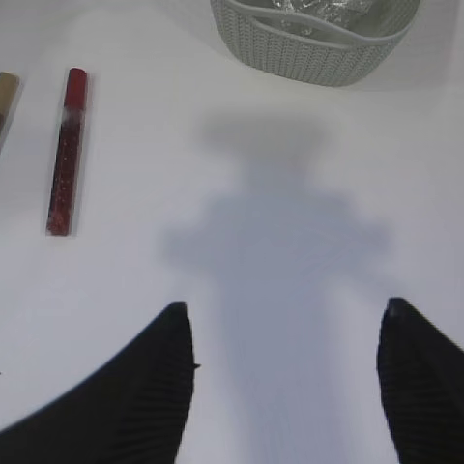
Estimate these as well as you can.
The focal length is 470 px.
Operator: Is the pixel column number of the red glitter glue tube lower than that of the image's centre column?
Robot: yes
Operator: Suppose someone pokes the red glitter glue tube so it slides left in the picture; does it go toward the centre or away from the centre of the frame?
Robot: away from the centre
